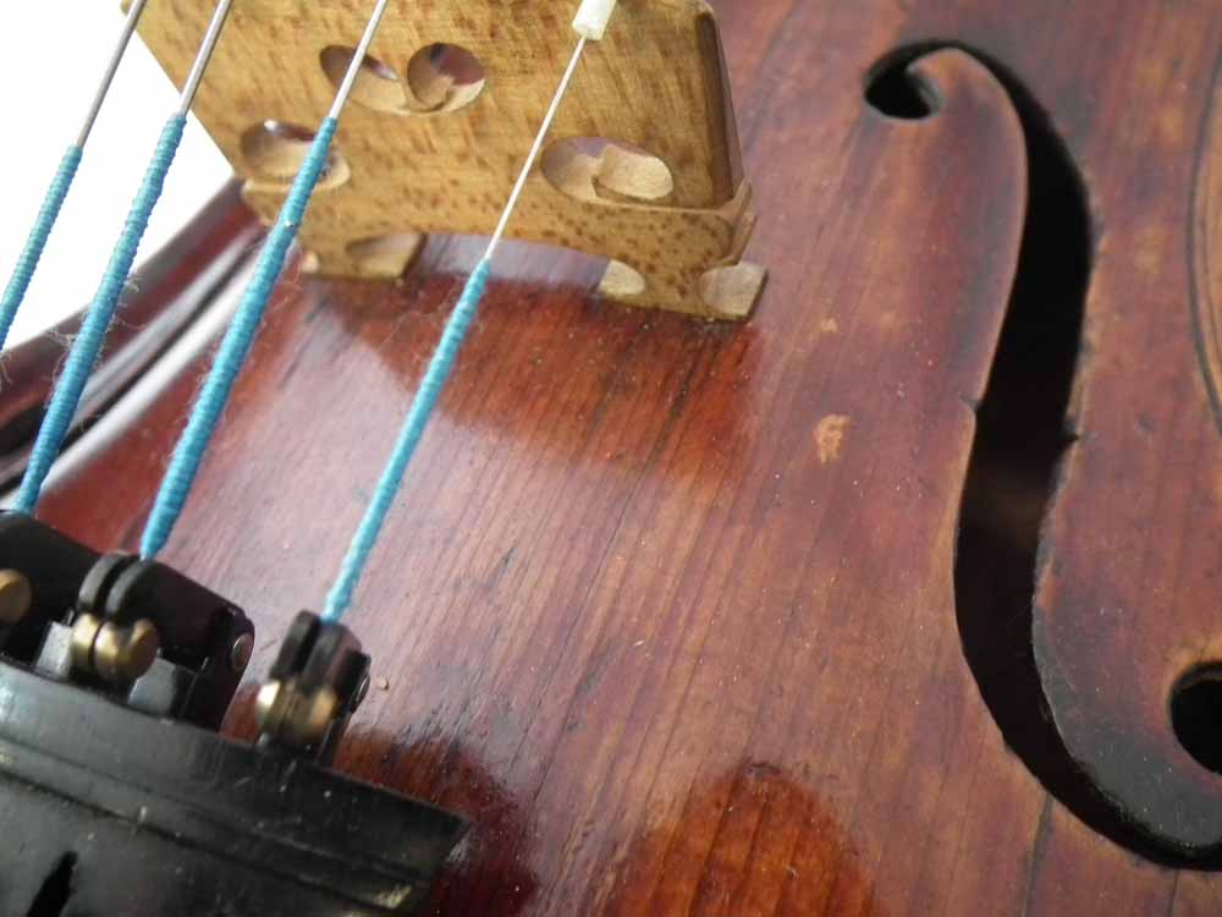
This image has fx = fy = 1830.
A grasp on the f-hole at 1024,446 requires a jaw opening of about 0.9 cm.
Between the f-hole at 1024,446 and the blue silk string winding at 232,349, the distance is 7.4 cm.
The camera is separated from the blue silk string winding at 232,349 by 13.8 cm.
Between the f-hole at 1024,446 and the violin string at 435,379, the one that lies farther from the camera is the f-hole.
